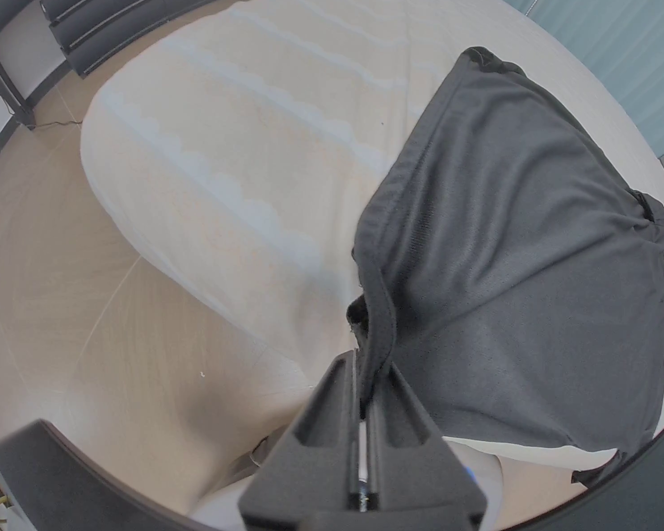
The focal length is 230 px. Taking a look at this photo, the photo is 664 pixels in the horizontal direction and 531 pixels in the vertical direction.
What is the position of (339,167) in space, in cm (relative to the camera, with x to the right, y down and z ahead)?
(0.4, -5.9, 13.2)

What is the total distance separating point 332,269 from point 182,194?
0.322ft

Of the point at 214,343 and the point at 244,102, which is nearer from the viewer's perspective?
the point at 244,102

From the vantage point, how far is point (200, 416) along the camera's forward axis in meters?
0.451

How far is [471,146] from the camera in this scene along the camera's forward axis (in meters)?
0.143

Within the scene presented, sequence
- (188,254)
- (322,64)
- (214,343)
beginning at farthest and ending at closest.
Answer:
1. (214,343)
2. (322,64)
3. (188,254)

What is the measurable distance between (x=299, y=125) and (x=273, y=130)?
1.7 centimetres

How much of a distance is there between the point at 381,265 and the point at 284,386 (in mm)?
463

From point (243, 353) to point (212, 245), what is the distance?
1.440ft

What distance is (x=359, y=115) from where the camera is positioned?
0.469ft

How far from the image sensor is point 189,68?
13.4 centimetres

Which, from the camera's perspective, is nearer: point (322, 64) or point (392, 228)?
point (392, 228)

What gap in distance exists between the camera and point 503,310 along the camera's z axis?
5.05 inches

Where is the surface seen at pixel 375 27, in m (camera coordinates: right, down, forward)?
(0.042, -0.274, 0.182)

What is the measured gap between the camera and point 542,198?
0.469ft

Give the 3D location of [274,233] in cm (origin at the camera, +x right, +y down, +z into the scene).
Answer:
(-3.1, -1.7, 12.1)

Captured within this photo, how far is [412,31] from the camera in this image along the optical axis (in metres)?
0.189

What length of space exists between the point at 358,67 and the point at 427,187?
12.9 centimetres

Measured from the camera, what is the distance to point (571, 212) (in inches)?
5.60

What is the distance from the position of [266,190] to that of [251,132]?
4.4cm

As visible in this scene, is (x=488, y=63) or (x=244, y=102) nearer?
(x=244, y=102)

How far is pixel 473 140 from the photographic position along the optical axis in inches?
5.70

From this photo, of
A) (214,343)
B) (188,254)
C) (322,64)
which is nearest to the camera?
(188,254)
